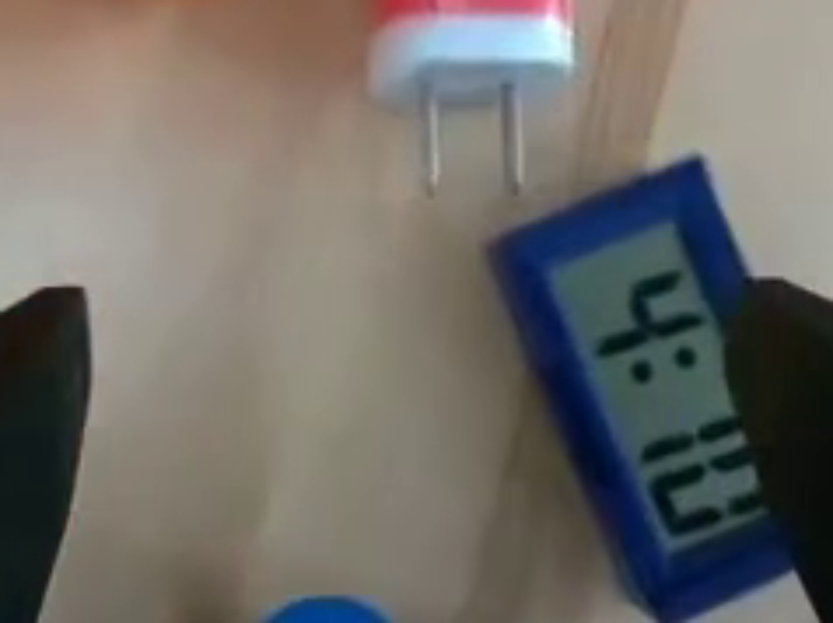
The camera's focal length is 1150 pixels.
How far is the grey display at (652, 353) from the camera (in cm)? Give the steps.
Actual span ≈ 4.8 cm
Edge pixels: (607, 245), (727, 529)
Span in pixels = √((727 − 607)² + (529 − 245)²) = 308 px
Distance from the camera = focal length × actual span / span in pixels = 1150 × 4.8 / 308 = 17.9 cm
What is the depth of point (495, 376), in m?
0.194
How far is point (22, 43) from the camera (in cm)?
19.3
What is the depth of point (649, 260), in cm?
18.4
